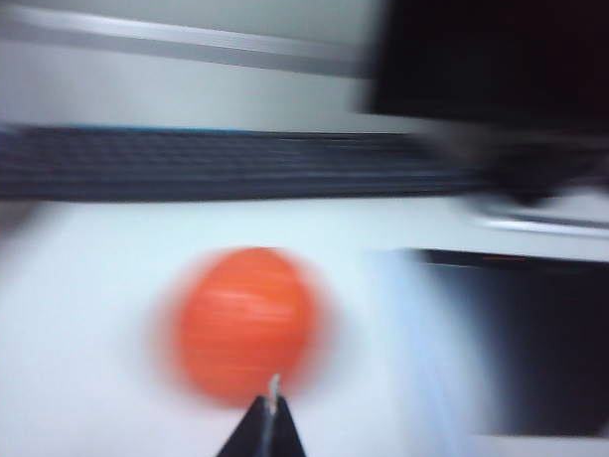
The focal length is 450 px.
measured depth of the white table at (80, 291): 0.27 m
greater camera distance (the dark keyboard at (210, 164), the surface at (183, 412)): the dark keyboard at (210, 164)
